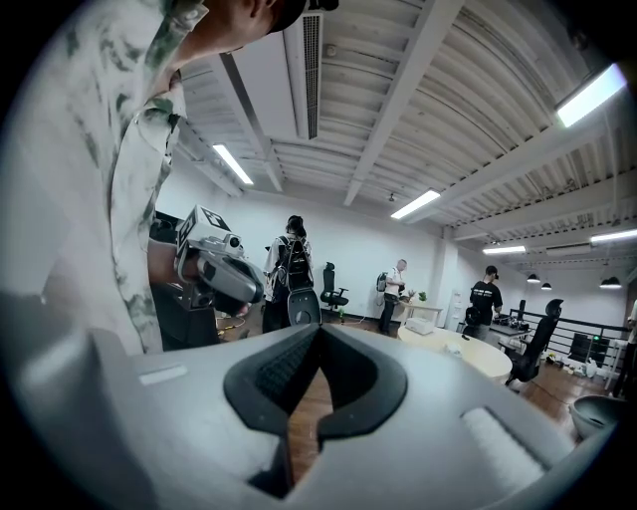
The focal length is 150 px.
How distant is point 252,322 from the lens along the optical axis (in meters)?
2.179

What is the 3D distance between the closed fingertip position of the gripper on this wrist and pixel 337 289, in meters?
3.555

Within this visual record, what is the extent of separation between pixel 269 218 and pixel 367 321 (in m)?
3.512

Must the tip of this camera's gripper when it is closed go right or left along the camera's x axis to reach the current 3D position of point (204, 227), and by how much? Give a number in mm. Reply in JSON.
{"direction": "left", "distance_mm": 161}

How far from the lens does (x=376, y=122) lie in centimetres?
136.5

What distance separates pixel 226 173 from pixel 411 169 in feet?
12.391

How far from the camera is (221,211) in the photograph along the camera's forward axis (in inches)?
138.82

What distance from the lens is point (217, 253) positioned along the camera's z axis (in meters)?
0.193

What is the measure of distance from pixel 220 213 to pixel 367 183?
3.682 meters

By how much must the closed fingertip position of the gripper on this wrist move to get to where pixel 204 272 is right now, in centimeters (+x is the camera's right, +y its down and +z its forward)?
(-14.0, -2.7, 5.4)

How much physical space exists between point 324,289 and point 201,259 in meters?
3.089

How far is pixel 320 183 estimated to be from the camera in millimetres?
3396

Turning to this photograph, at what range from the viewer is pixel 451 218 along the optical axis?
10.273ft

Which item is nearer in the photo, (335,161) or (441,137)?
(441,137)

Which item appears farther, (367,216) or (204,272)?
(367,216)

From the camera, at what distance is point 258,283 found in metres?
0.169

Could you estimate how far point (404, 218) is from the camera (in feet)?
11.806

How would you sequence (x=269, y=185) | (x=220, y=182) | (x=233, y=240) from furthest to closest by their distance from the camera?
(x=269, y=185) → (x=220, y=182) → (x=233, y=240)

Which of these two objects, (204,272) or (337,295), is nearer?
(204,272)

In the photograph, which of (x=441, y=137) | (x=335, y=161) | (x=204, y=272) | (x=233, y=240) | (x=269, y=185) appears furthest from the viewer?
(x=269, y=185)

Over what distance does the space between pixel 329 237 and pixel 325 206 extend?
0.781 metres

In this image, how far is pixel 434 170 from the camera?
1.909 metres

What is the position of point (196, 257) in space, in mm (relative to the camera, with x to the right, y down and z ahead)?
(-172, 7, 173)

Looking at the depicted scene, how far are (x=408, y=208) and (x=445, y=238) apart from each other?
2374 millimetres

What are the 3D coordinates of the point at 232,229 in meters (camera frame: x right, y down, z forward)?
(-2.291, -0.584, 3.531)

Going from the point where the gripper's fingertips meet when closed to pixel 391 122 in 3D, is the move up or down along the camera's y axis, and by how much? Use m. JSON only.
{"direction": "up", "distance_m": 1.357}

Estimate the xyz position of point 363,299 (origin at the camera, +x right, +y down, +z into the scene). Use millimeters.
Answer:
(1060, 1169, 3546)
